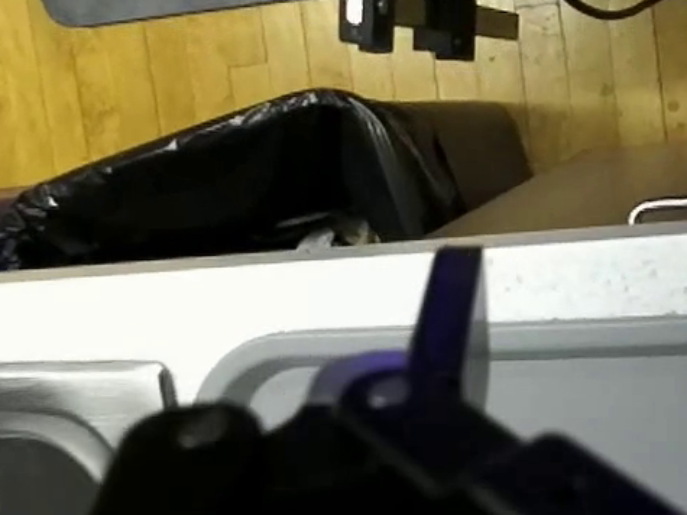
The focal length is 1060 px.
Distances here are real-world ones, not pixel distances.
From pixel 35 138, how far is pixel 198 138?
75.7 cm

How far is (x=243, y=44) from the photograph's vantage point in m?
1.453

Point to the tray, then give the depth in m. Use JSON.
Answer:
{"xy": [679, 408], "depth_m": 0.443}

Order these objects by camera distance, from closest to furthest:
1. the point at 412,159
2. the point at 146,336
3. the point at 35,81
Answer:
the point at 146,336
the point at 412,159
the point at 35,81

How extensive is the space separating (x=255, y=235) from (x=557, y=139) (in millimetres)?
464

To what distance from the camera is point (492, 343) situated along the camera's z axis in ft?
1.495

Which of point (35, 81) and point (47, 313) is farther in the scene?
point (35, 81)

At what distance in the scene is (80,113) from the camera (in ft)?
5.182

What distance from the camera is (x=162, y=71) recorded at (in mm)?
1512

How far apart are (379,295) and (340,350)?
30 mm

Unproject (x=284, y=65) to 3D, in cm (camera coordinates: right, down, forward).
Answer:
(-7.6, -25.5, 143.4)

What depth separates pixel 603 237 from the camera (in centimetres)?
44.8

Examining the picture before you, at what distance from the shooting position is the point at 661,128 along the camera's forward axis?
1.251m

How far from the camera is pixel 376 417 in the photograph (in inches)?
4.40

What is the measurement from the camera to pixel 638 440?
0.453 meters

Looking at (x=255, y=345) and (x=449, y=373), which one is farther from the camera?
(x=255, y=345)

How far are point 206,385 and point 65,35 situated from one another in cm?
115.2

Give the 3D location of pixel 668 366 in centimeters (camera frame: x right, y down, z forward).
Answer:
(13.8, 4.8, 44.1)
